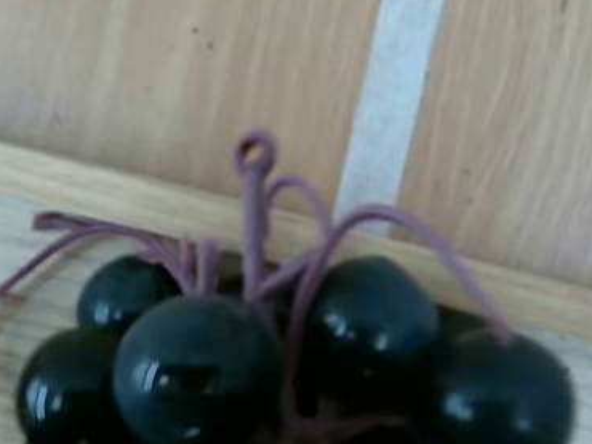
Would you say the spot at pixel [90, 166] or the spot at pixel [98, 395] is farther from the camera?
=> The spot at pixel [90, 166].
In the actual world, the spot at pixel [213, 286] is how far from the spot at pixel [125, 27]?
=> 6.2 centimetres.
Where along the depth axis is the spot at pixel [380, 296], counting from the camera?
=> 8.6 centimetres.
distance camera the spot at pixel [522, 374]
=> 7.9 centimetres.
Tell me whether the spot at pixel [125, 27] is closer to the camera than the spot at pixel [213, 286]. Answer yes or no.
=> No.
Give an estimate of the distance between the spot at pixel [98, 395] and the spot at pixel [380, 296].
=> 4.2 centimetres.
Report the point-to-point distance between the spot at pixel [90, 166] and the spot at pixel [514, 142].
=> 8.0 centimetres.
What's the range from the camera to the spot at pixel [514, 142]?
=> 12.4 centimetres.
